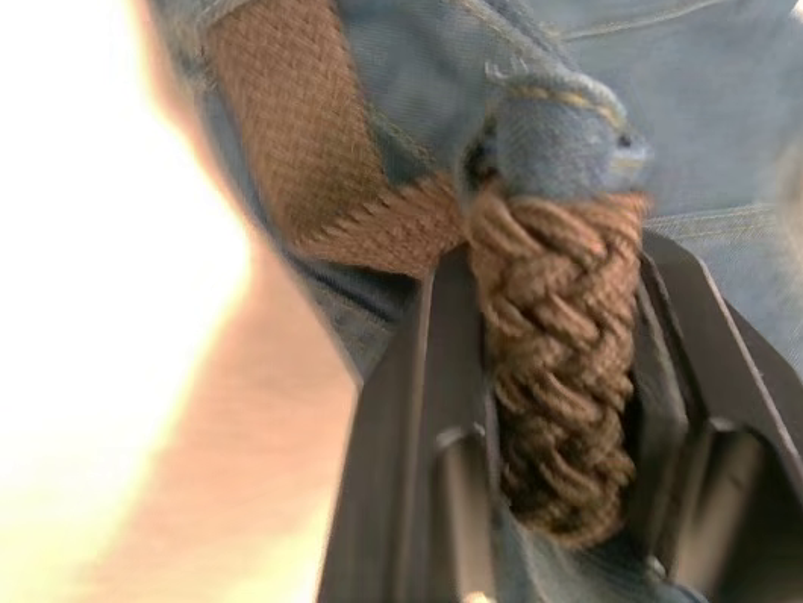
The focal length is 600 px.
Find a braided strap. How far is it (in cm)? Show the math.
Position in the image: (556, 265)
Opposite edges: (542, 532), (557, 204)
Span in pixels = sqrt((557 - 542)^2 + (532 - 204)^2) = 328 px
Actual span: about 3.3 cm
Distance = focal length * actual span / span in pixels = 600 * 3.3 / 328 = 6.0 cm
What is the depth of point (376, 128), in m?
0.117
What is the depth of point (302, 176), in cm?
11.4
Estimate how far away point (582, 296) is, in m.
0.060
